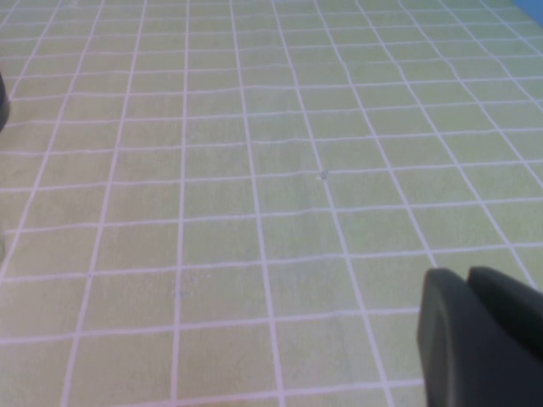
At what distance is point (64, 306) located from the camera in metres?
0.281

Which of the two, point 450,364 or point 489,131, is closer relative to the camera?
point 450,364

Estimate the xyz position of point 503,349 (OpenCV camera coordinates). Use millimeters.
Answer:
(37, 21, 82)

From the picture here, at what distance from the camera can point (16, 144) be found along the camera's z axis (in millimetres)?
387

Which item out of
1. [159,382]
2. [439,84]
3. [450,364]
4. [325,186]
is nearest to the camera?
[450,364]

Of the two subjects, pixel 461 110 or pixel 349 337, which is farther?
pixel 461 110

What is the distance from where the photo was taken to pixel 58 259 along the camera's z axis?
305mm

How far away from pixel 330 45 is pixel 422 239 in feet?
0.878

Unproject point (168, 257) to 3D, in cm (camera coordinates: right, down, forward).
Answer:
(-6.0, 2.6, 30.7)

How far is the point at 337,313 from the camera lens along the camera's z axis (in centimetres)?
27.8

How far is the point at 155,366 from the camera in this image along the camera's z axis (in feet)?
0.834

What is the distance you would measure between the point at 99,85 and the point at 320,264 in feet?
0.895

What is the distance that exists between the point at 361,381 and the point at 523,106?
299mm

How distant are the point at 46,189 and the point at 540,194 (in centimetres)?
33.3

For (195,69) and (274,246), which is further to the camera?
(195,69)

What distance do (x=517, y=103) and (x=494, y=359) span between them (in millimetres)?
410

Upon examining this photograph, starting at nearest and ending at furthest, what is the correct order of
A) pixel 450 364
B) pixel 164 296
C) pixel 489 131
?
pixel 450 364, pixel 164 296, pixel 489 131

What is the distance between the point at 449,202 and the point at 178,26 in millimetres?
347

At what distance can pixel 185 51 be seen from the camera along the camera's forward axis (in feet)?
1.641

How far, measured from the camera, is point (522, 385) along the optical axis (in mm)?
71

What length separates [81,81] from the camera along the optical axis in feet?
1.495

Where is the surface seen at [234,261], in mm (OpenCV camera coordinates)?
(-21, 28, 305)

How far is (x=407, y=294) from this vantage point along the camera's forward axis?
28.7 centimetres
